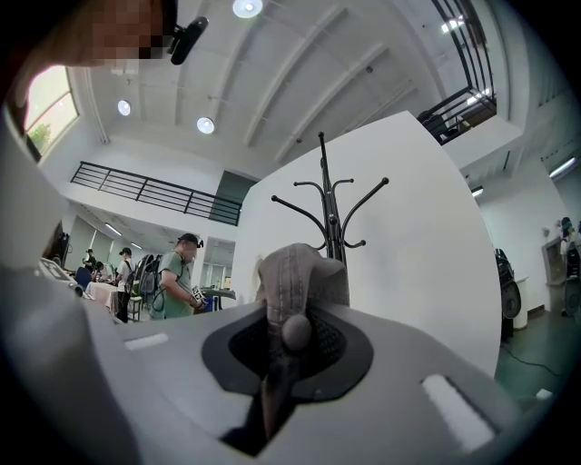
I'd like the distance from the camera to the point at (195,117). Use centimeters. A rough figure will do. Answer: 343 centimeters
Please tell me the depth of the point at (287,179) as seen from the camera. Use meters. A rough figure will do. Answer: 1.60 meters
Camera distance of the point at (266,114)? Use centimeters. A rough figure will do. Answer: 380 centimeters
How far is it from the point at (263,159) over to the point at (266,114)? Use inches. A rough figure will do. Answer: 78 inches
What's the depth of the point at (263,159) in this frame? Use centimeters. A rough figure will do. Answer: 556 centimeters
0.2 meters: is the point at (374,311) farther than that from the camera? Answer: Yes
